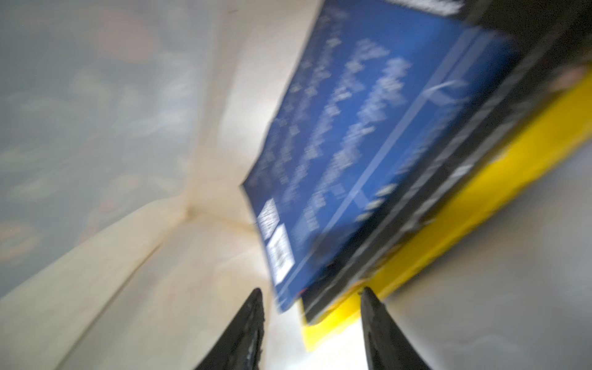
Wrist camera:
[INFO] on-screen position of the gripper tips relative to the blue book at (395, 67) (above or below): below
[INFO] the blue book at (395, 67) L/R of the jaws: right
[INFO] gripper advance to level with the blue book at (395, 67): 3 cm
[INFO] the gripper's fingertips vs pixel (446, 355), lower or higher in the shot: higher
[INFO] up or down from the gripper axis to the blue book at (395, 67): up
